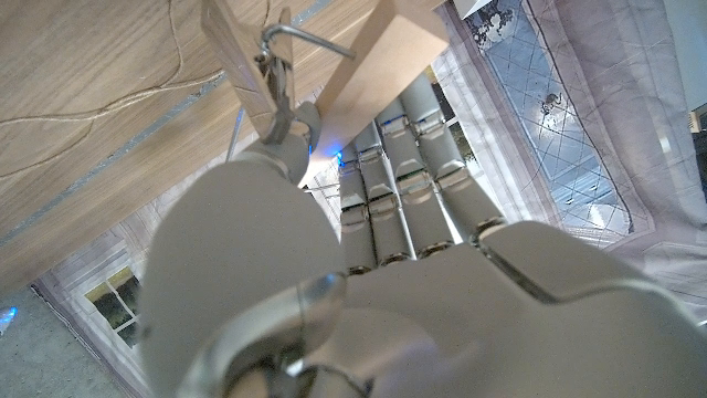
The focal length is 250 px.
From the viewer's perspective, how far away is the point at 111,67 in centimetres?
19.6

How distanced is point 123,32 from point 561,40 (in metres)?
0.691

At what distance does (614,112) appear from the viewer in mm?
495

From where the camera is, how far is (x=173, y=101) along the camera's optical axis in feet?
0.931

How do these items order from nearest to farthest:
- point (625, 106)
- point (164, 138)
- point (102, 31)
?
point (102, 31) → point (164, 138) → point (625, 106)

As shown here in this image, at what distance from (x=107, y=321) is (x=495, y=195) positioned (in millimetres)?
1071

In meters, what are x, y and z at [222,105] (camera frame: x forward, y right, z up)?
(0.363, -0.185, 0.135)

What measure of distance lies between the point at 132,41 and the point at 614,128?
2.532ft

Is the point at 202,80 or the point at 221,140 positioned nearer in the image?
the point at 202,80

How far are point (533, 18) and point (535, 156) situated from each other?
0.824 ft

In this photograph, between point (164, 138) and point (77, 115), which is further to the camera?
point (164, 138)

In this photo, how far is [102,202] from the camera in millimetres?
445

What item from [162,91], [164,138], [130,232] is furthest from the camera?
[130,232]

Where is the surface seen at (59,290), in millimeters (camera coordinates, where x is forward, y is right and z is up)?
(694, -814, -220)

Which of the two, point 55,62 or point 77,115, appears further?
point 77,115

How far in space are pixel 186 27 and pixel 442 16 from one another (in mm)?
495

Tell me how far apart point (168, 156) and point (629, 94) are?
0.873 m

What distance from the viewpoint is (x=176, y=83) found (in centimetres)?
25.9

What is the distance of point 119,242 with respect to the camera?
2.121ft

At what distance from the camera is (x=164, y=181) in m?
0.531

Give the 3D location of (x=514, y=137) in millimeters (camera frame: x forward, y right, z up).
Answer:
(518, 349, 130)

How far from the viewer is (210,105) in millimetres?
342

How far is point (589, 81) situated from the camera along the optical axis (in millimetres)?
495
